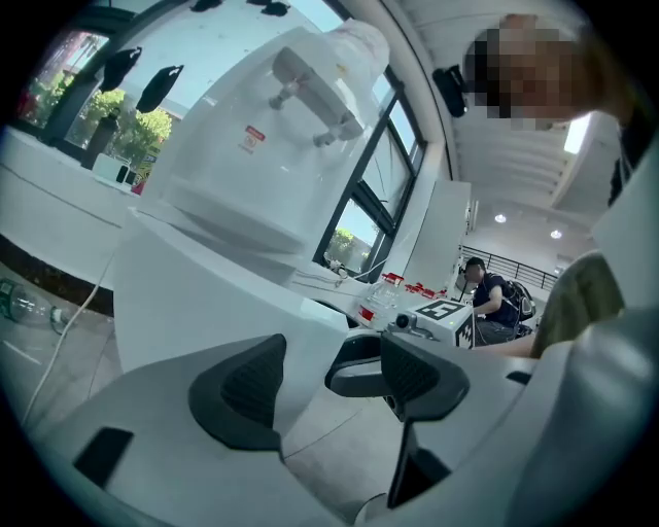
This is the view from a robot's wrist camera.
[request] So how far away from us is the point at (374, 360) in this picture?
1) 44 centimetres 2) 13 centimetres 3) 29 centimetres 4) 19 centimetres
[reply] 2) 13 centimetres
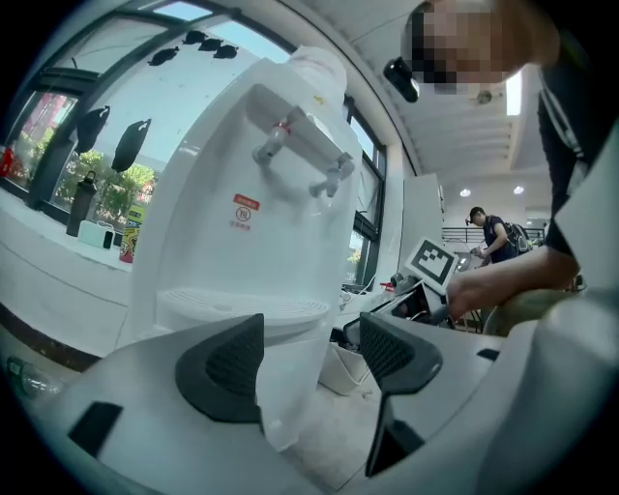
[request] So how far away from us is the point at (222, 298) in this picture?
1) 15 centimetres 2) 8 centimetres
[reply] 1) 15 centimetres
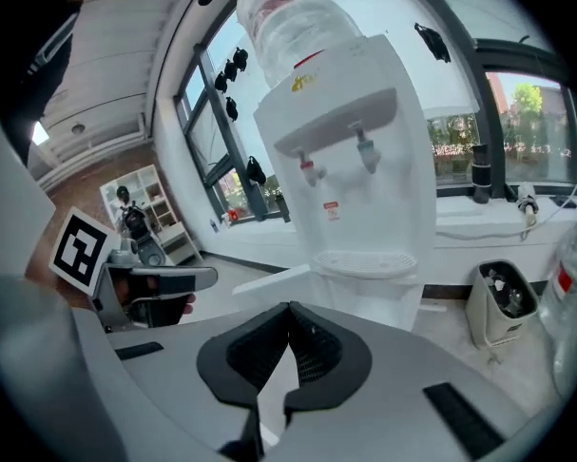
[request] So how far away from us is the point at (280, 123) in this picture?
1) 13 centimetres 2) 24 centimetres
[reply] 2) 24 centimetres
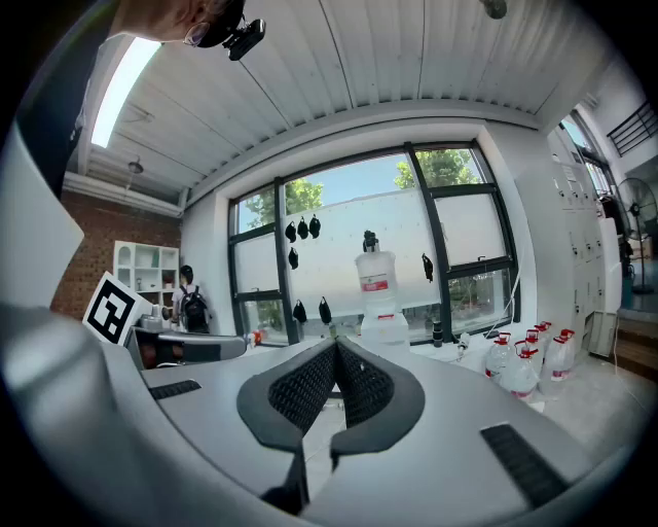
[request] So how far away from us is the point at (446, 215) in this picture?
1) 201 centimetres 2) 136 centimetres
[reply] 2) 136 centimetres
